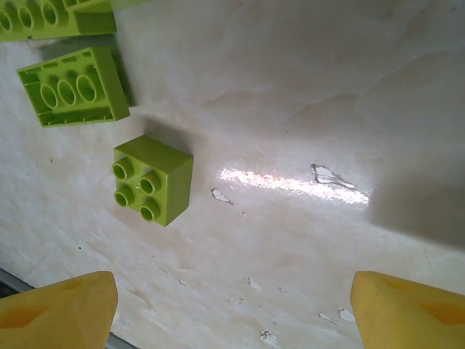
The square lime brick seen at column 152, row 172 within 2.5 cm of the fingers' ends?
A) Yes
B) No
B
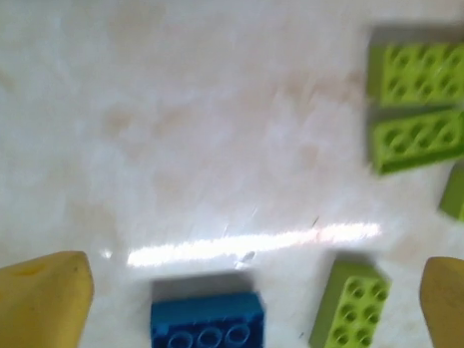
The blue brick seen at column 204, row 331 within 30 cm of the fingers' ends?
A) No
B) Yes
B
